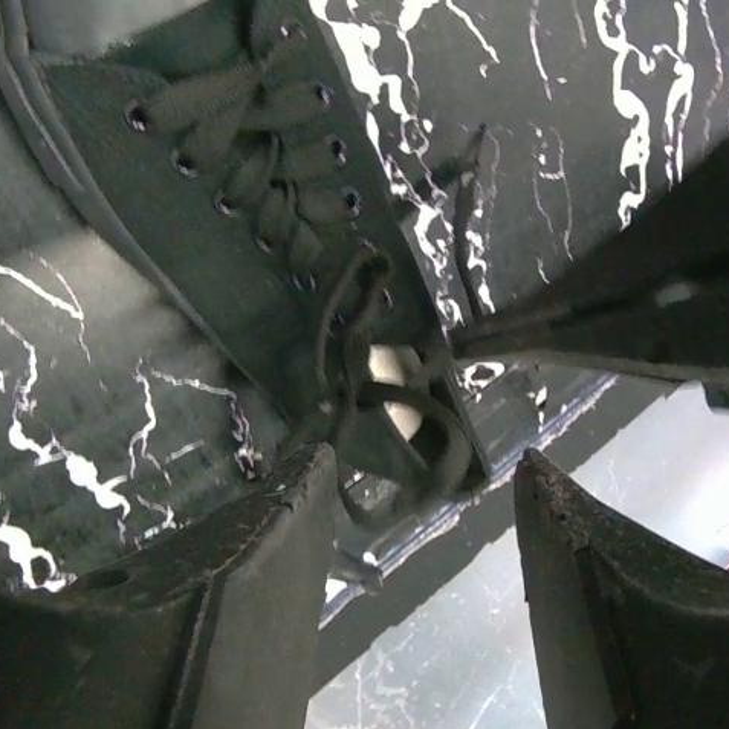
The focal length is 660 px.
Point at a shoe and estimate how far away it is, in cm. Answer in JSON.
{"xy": [190, 123], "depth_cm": 17.4}
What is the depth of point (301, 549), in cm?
11.1
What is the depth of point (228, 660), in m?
0.07
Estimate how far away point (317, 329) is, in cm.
20.1
